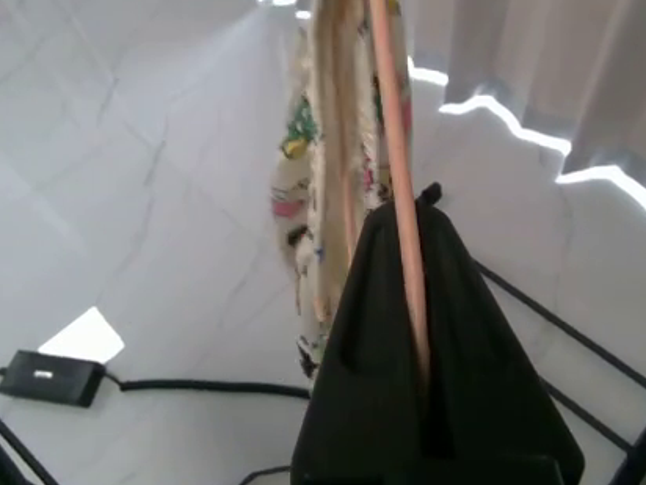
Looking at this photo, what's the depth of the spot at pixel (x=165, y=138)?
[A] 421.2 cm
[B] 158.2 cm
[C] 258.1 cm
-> B
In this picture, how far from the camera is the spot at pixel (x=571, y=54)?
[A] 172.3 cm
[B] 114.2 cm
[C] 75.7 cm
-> B
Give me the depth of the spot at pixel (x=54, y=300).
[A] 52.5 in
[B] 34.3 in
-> A
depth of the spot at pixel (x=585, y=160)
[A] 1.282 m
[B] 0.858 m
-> A
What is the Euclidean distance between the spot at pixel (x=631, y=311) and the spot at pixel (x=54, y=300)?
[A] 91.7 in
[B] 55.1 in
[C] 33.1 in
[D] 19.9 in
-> B
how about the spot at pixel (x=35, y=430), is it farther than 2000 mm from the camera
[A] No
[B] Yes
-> A
